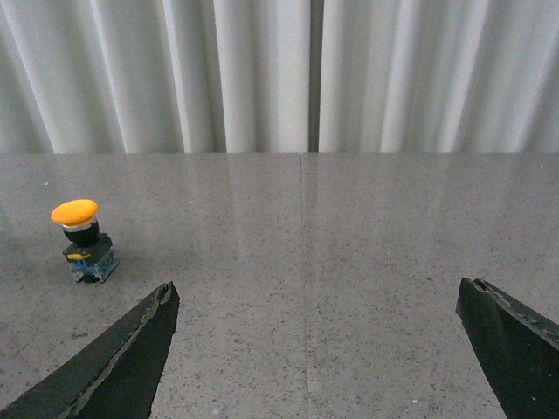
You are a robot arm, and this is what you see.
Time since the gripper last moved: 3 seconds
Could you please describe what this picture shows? A small object with an orange top and a dark body stands at the left of a speckled grey surface, with a pale curtain behind it and two dark gripper jaws in the foreground.
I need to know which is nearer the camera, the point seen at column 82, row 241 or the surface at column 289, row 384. the surface at column 289, row 384
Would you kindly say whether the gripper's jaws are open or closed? They are open.
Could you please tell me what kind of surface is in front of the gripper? It is a flat, grey, speckled surface.
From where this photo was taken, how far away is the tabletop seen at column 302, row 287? 33.9 cm
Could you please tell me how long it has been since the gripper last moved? 3 seconds
